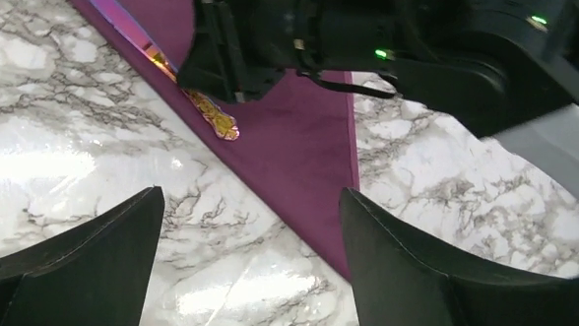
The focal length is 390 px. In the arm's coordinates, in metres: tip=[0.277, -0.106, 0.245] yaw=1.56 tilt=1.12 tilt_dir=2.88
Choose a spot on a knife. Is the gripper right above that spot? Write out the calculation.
Knife: at (223, 123)
Where the gripper would land: (144, 209)
Gap right in the image ≈ 0.071 m
Gap up in the image ≈ 0.087 m
Image right, in the arm's axes = (cos(yaw), sin(yaw)) = (cos(1.56), sin(1.56)) = (0.011, 1.000)
Image up, in the arm's axes = (-sin(yaw), cos(yaw)) = (-1.000, 0.011)
Move = gap right × image right + gap up × image up = 0.071 × (0.011, 1.000) + 0.087 × (-1.000, 0.011) = (-0.086, 0.072) m
New position = tip + move = (0.277, -0.106) + (-0.086, 0.072) = (0.191, -0.034) m
Length of the move = √((-0.086)² + 0.072²) = 0.112 m
Lined up (within 0.02 m)? 0.112 ≥ 0.02, so no
